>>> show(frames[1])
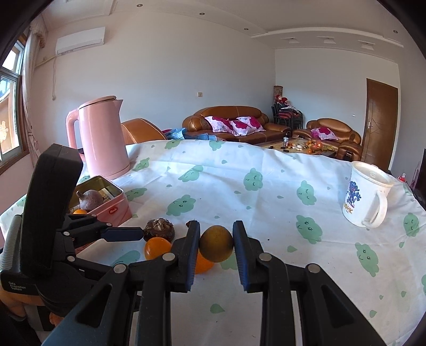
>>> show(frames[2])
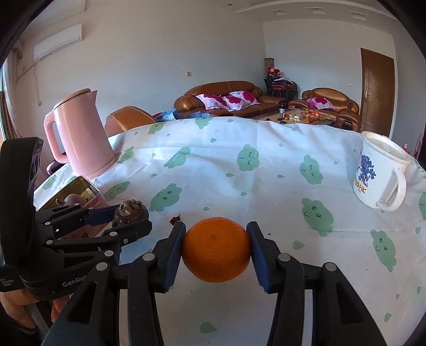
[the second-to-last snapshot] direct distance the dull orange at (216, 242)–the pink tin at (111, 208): 0.197 m
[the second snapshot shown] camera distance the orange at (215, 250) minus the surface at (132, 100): -1.945 m
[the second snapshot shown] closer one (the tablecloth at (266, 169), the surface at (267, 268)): the surface at (267, 268)
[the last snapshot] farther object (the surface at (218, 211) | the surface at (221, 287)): the surface at (218, 211)
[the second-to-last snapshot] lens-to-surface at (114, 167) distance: 0.390 m
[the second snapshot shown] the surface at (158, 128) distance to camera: 0.395 m
